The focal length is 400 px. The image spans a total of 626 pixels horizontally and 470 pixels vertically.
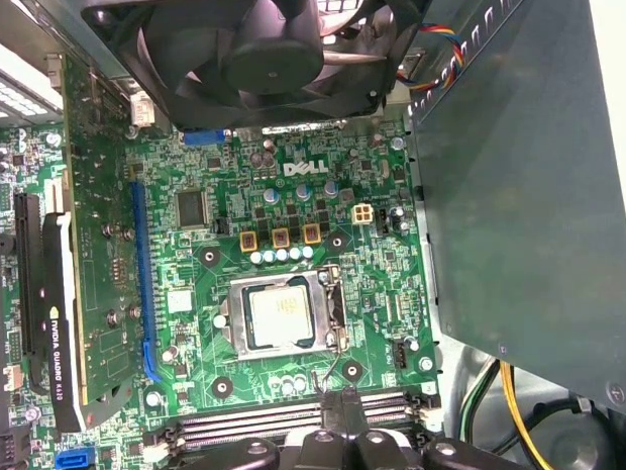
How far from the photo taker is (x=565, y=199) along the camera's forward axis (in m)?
0.121

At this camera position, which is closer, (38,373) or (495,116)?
(495,116)

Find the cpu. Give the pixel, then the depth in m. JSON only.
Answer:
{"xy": [285, 316], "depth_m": 0.226}

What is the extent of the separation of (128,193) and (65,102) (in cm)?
6.1

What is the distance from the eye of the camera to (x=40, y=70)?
0.595ft

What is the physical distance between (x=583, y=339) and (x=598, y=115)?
0.066 metres

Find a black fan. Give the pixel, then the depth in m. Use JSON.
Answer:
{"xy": [255, 47], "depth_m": 0.129}

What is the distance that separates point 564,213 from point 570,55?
0.151 feet

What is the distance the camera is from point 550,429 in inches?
9.54

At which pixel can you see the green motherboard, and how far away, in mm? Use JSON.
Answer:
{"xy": [375, 284], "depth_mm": 236}

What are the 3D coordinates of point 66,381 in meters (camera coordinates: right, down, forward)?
(-0.098, 0.058, 0.156)

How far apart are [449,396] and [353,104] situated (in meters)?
0.180

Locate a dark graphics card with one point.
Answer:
(41, 295)

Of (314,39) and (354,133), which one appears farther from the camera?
(354,133)

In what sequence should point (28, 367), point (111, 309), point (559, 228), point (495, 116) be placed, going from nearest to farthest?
point (559, 228)
point (495, 116)
point (111, 309)
point (28, 367)

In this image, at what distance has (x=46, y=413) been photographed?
0.723 ft

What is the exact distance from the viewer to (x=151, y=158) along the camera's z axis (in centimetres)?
23.6

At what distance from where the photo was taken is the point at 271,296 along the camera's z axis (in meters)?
0.227

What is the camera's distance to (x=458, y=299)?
213 millimetres

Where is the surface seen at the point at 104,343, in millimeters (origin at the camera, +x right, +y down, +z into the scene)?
(-91, 47, 172)

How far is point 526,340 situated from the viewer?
151mm
